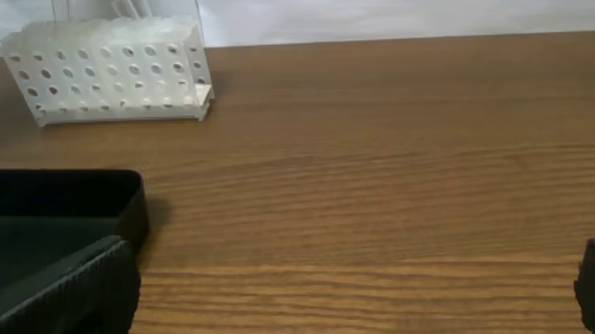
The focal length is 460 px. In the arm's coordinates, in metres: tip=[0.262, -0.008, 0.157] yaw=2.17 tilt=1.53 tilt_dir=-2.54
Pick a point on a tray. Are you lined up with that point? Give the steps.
Tray: at (27, 228)
Spot straight below the gripper: below the picture
Error right in the picture ≈ -0.265 m
Error up in the picture ≈ 0.182 m
Picture right, in the arm's axes = (cos(yaw), sin(yaw)) = (cos(2.17), sin(2.17)) = (-0.564, 0.826)
Picture up, in the arm's axes = (-sin(yaw), cos(yaw)) = (-0.826, -0.564)
Move = error right × picture right + error up × picture up = -0.265 × (-0.564, 0.826) + 0.182 × (-0.826, -0.564) = (-0.001, -0.322) m
New position = tip + move = (0.262, -0.008) + (-0.001, -0.322) = (0.261, -0.330) m
Length of the move = √((-0.001)² + (-0.322)²) = 0.322 m
Lined up (within 0.02 m)? 0.322 ≥ 0.02, so no
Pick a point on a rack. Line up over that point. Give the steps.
Rack: at (107, 75)
Spot straight below the gripper: below the picture
Error right in the picture ≈ -0.258 m
Error up in the picture ≈ 0.335 m
Picture right, in the arm's axes = (cos(yaw), sin(yaw)) = (cos(2.17), sin(2.17)) = (-0.564, 0.826)
Picture up, in the arm's axes = (-sin(yaw), cos(yaw)) = (-0.826, -0.564)
Move = error right × picture right + error up × picture up = -0.258 × (-0.564, 0.826) + 0.335 × (-0.826, -0.564) = (-0.131, -0.402) m
New position = tip + move = (0.262, -0.008) + (-0.131, -0.402) = (0.131, -0.410) m
Length of the move = √((-0.131)² + (-0.402)²) = 0.423 m
Lined up before the move (within 0.02 m)? 0.423 ≥ 0.02, so no
